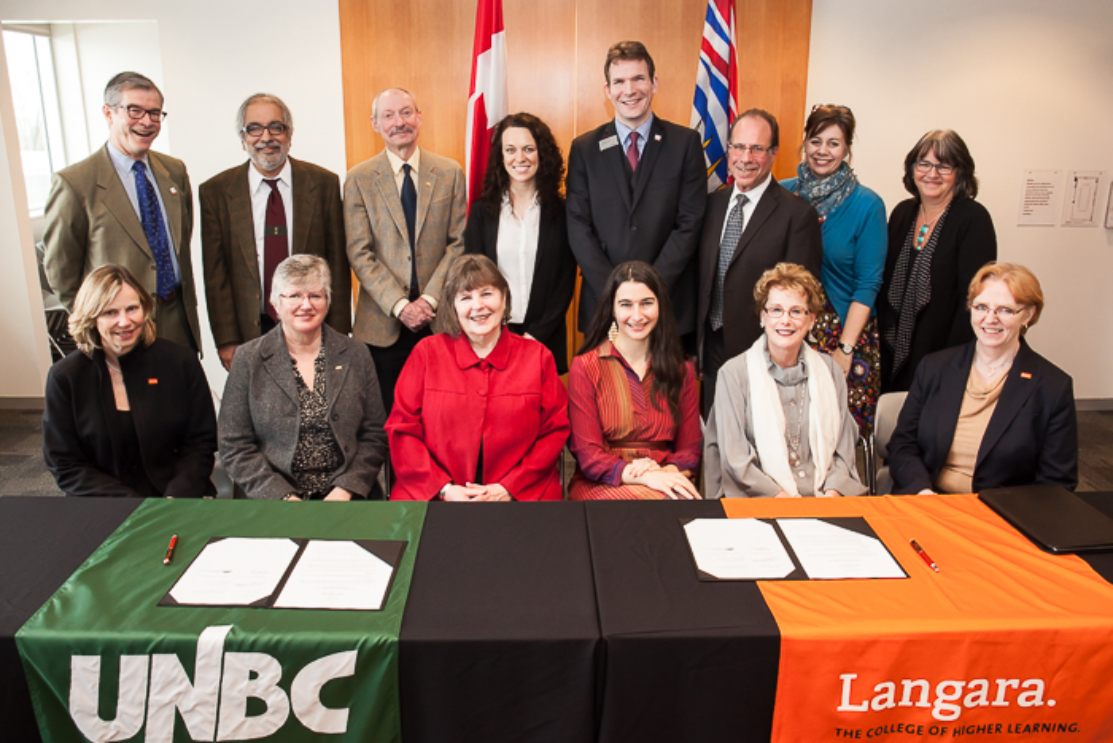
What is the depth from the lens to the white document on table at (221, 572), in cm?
172.0
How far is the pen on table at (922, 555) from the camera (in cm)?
182.6
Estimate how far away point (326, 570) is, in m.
1.690
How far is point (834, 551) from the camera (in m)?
1.846
